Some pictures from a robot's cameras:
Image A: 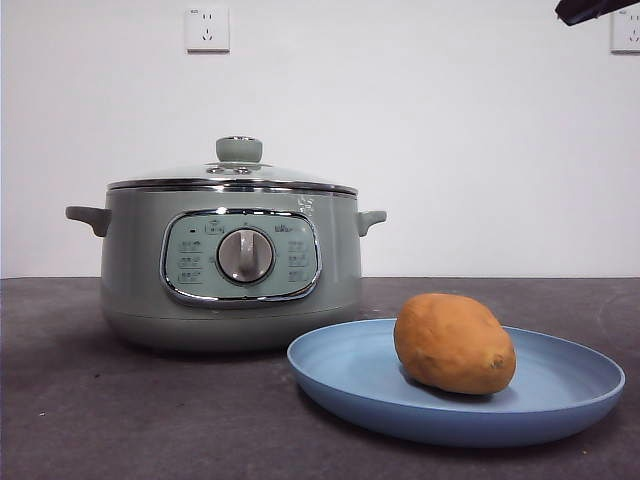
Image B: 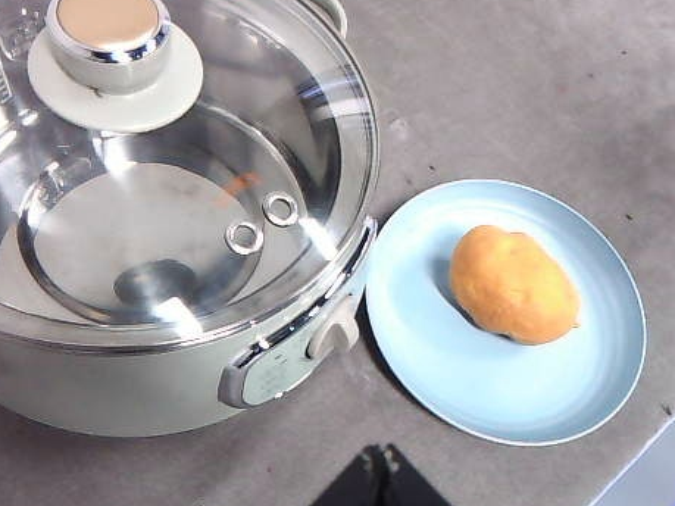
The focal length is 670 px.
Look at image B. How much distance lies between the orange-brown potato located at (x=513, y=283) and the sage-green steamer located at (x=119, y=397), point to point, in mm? 243 mm
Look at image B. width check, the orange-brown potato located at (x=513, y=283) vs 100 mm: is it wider No
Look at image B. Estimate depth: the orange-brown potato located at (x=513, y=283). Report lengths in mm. 424 mm
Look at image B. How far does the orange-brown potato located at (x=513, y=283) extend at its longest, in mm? 92 mm
